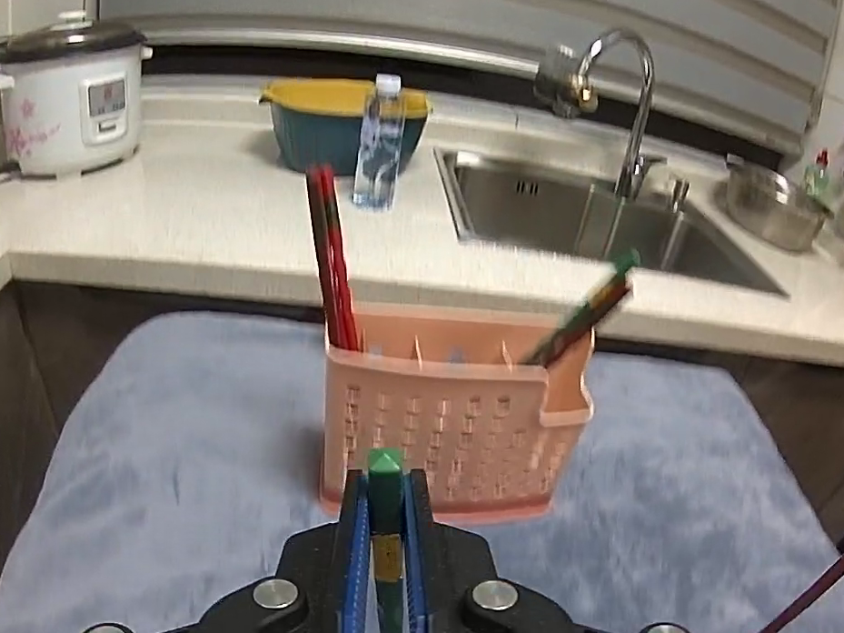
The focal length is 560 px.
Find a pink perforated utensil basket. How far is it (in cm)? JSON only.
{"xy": [437, 386], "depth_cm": 33.8}
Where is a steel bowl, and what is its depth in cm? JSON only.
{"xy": [765, 202], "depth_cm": 91.8}
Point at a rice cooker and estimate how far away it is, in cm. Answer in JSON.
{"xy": [68, 79], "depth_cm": 64.9}
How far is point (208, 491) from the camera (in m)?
0.40
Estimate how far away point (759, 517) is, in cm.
42.0
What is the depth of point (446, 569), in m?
0.09
